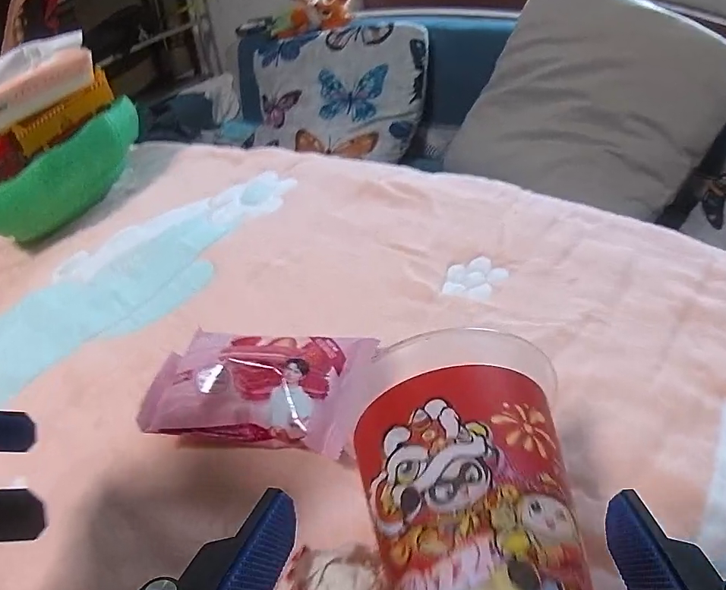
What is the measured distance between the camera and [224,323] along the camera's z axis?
12.64 inches

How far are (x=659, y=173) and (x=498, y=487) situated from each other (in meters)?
0.871

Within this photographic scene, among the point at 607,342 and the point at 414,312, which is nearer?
the point at 607,342

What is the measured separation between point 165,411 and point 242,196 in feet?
0.932

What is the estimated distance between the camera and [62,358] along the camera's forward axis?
34.3 centimetres

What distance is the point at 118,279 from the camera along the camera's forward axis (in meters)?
0.408

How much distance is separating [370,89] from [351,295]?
0.962 metres

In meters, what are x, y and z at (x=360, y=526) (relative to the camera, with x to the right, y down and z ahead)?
(-0.004, 0.104, 0.194)

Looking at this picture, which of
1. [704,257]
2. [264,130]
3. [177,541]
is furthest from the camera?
[264,130]

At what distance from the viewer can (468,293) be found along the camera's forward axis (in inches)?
11.70

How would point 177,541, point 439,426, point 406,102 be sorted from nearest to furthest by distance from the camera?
point 439,426 → point 177,541 → point 406,102

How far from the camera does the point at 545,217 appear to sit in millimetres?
349

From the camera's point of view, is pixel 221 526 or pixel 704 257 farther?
pixel 704 257

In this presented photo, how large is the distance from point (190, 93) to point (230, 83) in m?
0.151

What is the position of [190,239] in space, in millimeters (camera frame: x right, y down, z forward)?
(-166, -56, 426)

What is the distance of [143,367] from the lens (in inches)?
12.09

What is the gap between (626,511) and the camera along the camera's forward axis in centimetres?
8.8

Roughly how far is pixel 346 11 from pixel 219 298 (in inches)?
47.95

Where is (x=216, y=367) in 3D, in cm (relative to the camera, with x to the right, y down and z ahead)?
(-7.9, 3.6, 24.0)

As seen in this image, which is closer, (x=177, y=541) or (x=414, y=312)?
(x=177, y=541)

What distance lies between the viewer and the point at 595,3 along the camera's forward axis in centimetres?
74.7

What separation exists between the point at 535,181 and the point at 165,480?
841 millimetres

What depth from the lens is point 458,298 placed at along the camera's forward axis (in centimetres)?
29.6
